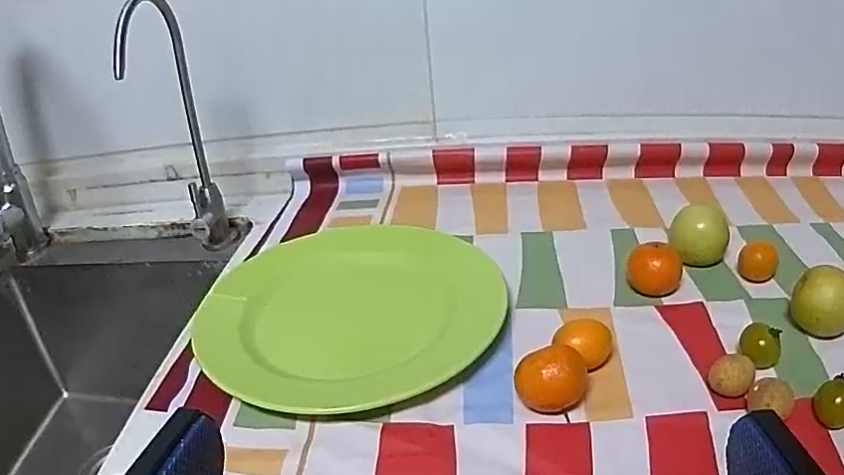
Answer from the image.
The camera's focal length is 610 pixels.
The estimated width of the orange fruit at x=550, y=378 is 41 mm.
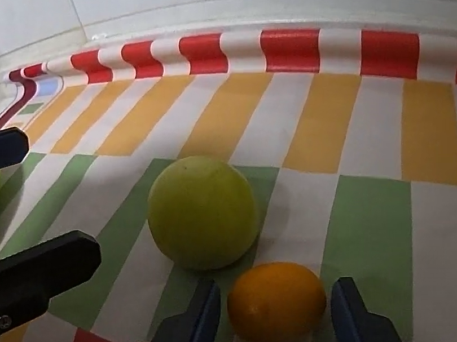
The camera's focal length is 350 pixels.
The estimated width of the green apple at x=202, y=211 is 47 mm.
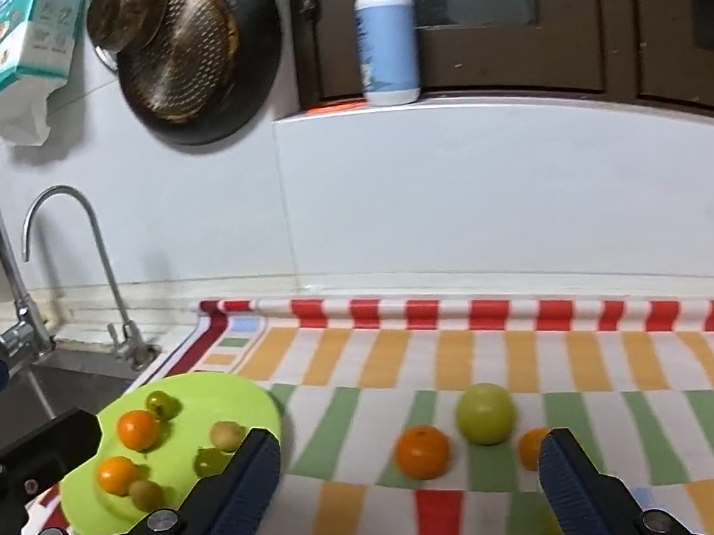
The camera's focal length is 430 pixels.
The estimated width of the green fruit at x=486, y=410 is 47 mm.
